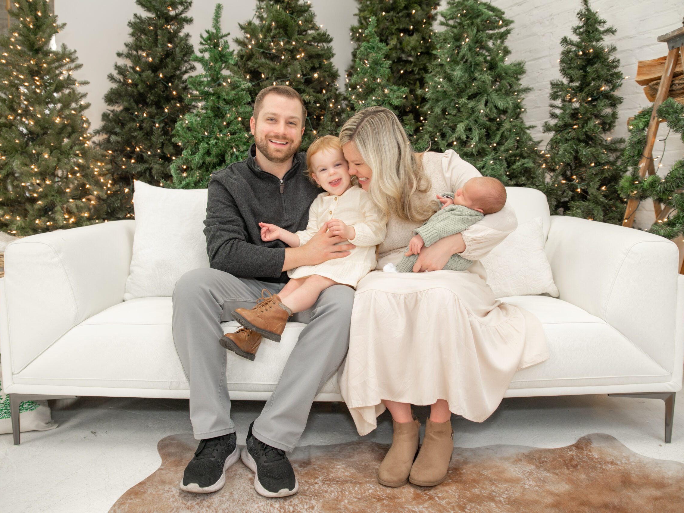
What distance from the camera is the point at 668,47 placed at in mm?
2196

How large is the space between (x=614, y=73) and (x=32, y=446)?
3.31 metres

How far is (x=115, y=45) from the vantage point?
13.2 ft

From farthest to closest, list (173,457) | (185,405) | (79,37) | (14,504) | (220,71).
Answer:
(79,37) > (220,71) > (185,405) > (173,457) > (14,504)

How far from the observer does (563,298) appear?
199cm

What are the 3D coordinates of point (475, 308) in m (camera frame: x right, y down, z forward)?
(0.45, 0.18, 1.54)

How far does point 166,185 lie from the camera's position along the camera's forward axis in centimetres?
350

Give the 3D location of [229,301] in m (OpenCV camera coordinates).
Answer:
(-0.40, 0.16, 1.66)

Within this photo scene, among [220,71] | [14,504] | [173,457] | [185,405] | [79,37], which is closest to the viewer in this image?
[14,504]

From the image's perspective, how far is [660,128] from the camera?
2.62 metres

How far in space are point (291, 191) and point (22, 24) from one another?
102 inches

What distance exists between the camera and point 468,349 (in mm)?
1458

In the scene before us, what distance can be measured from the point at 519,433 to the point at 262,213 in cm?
135

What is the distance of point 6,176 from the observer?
10.7 ft

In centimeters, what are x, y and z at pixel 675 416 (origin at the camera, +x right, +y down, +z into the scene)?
(138, 66, 188)

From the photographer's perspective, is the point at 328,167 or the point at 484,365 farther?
the point at 328,167

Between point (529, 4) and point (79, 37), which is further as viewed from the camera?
point (79, 37)

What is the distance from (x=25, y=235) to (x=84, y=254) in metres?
1.84

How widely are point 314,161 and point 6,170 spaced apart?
2.52 m

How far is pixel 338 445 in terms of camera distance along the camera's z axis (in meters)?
1.70

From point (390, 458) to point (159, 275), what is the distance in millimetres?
1238

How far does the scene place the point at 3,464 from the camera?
159 centimetres

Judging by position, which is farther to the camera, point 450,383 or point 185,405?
point 185,405
